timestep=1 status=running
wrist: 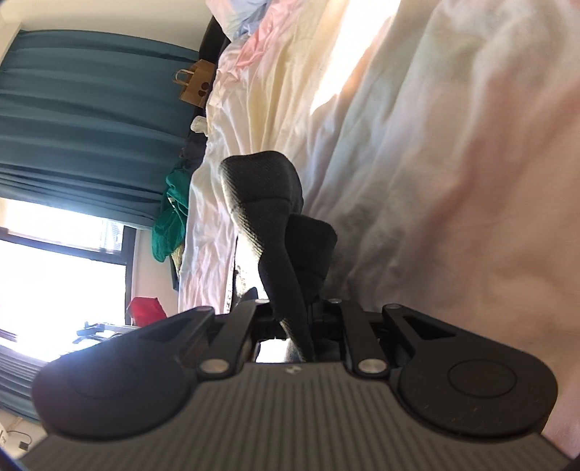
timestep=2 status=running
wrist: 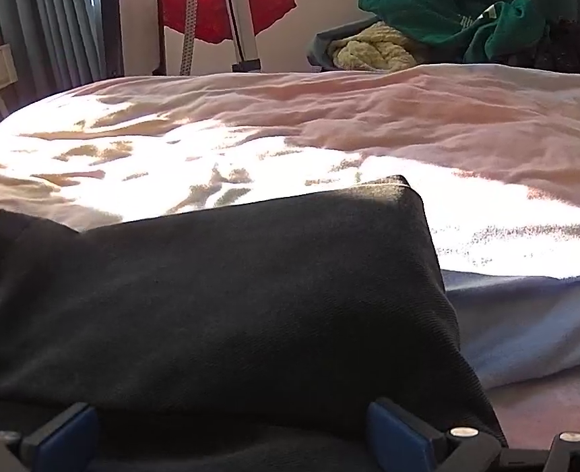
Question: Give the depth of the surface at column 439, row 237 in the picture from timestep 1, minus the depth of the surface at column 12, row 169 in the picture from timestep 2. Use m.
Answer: -0.386 meters

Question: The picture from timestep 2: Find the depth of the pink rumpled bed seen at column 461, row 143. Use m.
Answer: roughly 0.467 meters

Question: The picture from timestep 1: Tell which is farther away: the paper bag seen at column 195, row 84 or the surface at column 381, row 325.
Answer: the paper bag seen at column 195, row 84

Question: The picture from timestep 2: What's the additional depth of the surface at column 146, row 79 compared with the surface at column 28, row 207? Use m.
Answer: roughly 0.272 meters

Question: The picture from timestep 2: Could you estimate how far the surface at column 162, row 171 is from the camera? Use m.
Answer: roughly 0.448 meters

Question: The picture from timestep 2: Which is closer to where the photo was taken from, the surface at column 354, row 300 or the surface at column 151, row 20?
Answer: the surface at column 354, row 300

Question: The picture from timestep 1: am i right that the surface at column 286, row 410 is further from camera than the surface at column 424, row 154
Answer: no

